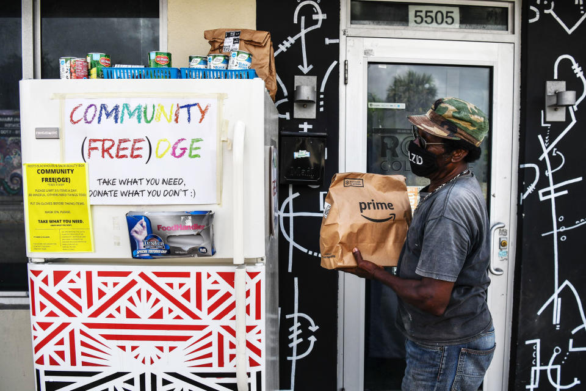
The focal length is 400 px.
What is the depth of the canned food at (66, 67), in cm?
172.6
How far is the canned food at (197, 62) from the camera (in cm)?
184.3
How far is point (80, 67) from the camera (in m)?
1.710
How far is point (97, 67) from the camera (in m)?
1.727
